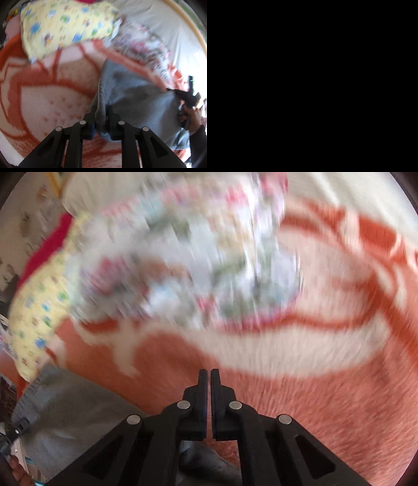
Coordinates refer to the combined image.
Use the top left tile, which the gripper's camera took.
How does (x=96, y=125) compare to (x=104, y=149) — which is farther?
(x=104, y=149)

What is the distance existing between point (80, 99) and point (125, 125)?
0.11m

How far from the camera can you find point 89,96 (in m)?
0.17

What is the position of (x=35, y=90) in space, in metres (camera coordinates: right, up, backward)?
(-0.148, -0.007, -0.130)

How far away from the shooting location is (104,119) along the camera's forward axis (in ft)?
0.32

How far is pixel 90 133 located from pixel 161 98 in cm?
20.4

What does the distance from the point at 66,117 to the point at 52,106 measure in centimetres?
3.7

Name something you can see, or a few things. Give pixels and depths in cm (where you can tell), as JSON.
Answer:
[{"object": "striped white sheet", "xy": [161, 32]}, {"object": "grey fleece pants", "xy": [135, 100], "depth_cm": 16.2}, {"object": "yellow cartoon-print pillow", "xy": [67, 25], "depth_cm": 15.1}]

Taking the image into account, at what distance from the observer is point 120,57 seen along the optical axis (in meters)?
0.29

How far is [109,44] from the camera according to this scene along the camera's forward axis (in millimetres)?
307

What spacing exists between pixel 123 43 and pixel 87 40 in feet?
0.55

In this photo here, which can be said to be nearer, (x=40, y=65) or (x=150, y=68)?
(x=40, y=65)

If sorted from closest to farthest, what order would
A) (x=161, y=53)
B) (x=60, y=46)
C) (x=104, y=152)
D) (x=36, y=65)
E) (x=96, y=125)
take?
(x=96, y=125) → (x=104, y=152) → (x=36, y=65) → (x=60, y=46) → (x=161, y=53)

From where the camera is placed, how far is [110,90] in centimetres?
16.2

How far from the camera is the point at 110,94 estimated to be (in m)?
0.16

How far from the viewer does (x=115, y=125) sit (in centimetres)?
7.6

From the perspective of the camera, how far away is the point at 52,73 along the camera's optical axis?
0.17m

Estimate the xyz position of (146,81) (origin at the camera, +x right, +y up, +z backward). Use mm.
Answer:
(139, 16, -222)
